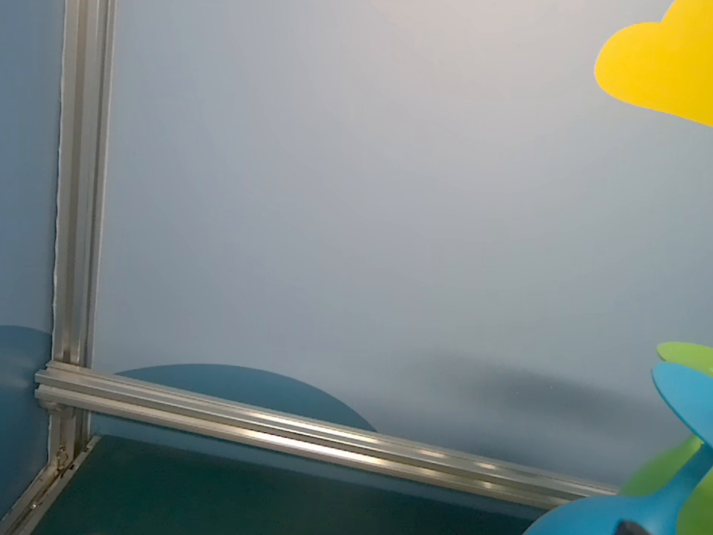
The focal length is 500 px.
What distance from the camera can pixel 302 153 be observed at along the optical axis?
0.515 m

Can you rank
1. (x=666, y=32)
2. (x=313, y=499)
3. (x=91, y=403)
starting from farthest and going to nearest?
(x=313, y=499) > (x=91, y=403) > (x=666, y=32)

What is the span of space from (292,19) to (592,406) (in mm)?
522

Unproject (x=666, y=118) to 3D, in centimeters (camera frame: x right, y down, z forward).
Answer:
(30.7, -13.7, 50.1)

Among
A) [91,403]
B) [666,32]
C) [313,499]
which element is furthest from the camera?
[313,499]

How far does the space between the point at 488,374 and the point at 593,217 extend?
0.199m

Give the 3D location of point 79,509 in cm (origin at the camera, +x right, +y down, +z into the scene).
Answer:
(-27.4, 22.3, 50.2)

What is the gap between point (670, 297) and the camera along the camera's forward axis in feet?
1.838

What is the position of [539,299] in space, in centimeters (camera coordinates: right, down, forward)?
(20.2, 3.4, 56.2)

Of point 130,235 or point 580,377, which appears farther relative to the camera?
point 580,377

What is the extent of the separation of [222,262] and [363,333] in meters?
0.174

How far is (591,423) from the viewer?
61.1cm

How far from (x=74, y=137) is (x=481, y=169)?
1.322 feet

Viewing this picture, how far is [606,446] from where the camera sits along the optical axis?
0.621 meters

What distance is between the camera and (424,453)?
1.913 ft

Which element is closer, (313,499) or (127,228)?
(127,228)

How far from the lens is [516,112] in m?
0.501

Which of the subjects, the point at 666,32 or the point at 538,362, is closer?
the point at 666,32

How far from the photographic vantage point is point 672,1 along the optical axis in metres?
0.468

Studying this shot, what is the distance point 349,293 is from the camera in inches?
22.09

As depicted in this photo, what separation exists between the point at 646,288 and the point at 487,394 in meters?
0.207

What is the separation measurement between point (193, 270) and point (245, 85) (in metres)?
0.193

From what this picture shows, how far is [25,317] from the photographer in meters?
0.494
